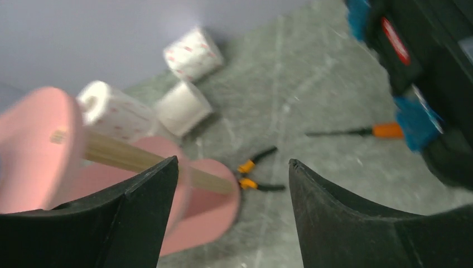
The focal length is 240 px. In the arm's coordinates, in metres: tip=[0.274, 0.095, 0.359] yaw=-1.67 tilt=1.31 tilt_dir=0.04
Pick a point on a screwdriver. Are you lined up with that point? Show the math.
Screwdriver: at (388, 130)
Going straight down, the gripper lands at: (328, 212)
Error right in the image ≈ 0.122 m
Error up in the image ≈ 0.131 m
Image right, in the arm's axes = (cos(yaw), sin(yaw)) = (cos(-1.67), sin(-1.67)) = (-0.099, -0.995)
Image up, in the arm's axes = (-sin(yaw), cos(yaw)) = (0.995, -0.099)
Move = error right × image right + error up × image up = 0.122 × (-0.099, -0.995) + 0.131 × (0.995, -0.099) = (0.118, -0.134) m
Target = tip + move = (0.274, 0.095) + (0.118, -0.134) = (0.392, -0.039) m
Distance to move = √(0.118² + (-0.134)²) = 0.179 m
Lined up (within 0.02 m)? 0.179 ≥ 0.02, so no
